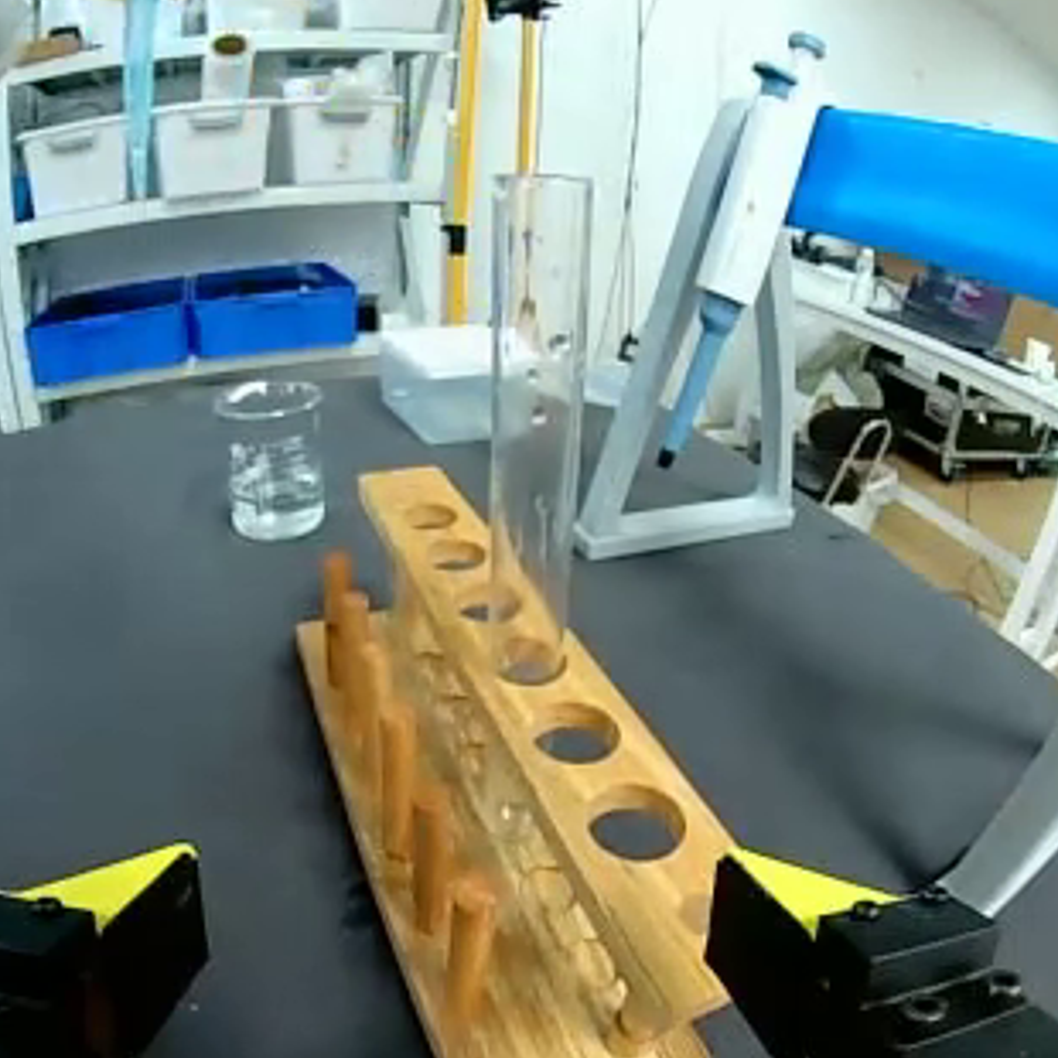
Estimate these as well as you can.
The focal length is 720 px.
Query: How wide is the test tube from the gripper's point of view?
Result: around 1.9 centimetres
